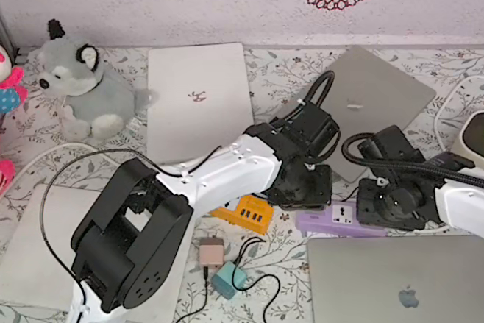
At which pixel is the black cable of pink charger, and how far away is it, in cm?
(206, 273), 90.2 cm
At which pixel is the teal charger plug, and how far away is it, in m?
(230, 279), 0.867 m
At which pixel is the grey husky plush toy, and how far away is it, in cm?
(100, 103), 101.2 cm
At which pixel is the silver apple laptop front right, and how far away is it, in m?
(382, 304), 0.865 m
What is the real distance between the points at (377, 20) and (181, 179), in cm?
79.2
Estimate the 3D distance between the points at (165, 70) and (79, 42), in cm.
28.4
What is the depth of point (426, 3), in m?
1.196
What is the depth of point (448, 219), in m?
0.628
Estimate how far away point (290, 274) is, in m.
0.909
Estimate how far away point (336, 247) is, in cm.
93.9
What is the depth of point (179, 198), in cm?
55.3
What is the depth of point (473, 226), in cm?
60.0
